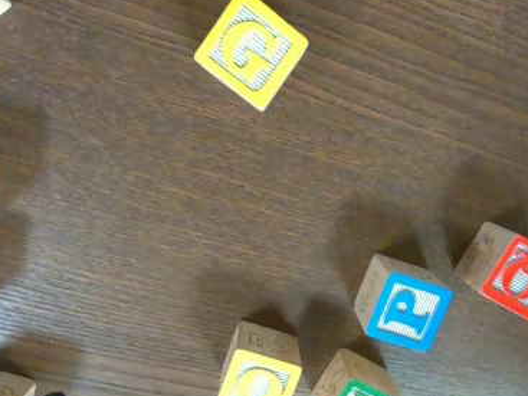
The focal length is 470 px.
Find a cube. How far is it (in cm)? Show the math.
Pixel: (251, 49)
Opposite edges: (217, 23), (286, 75)
Span in the image = sqrt((286 - 217)^2 + (75 - 23)^2) = 86 px
True span ≈ 3.0 cm
Depth = focal length * true span / span in the image = 470 * 3.0 / 86 = 16.4 cm
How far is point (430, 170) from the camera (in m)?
0.217
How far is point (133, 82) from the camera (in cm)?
19.6
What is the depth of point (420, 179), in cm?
21.7
